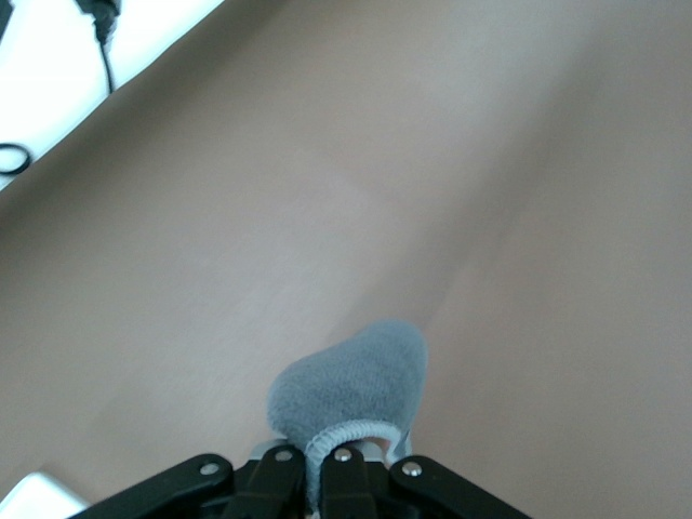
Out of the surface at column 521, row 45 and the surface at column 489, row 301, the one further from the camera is the surface at column 521, row 45.
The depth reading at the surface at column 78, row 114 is 476 mm.
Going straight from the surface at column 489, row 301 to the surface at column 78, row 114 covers 517 mm.
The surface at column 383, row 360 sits 172 mm from the camera.
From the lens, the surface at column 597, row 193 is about 537 mm away.
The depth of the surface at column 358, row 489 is 98 mm.
